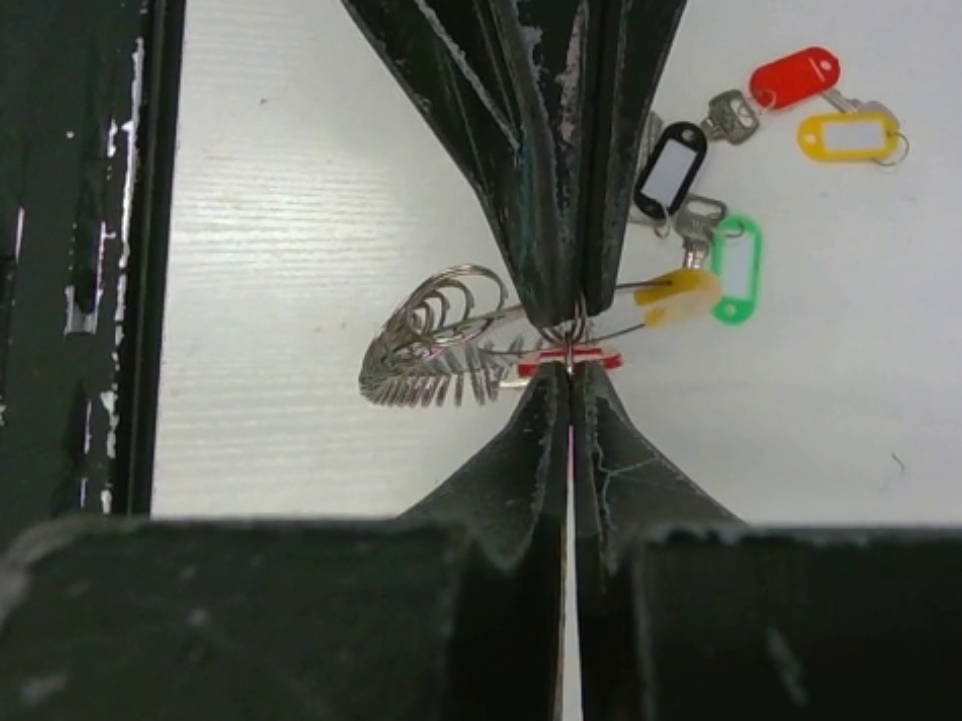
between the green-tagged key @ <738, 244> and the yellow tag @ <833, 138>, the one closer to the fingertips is the green-tagged key.
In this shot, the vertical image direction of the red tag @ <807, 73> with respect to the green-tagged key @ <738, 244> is up.
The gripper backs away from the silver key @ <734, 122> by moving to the left.
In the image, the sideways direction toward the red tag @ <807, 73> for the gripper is right.
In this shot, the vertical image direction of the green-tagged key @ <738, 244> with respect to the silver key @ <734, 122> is down.
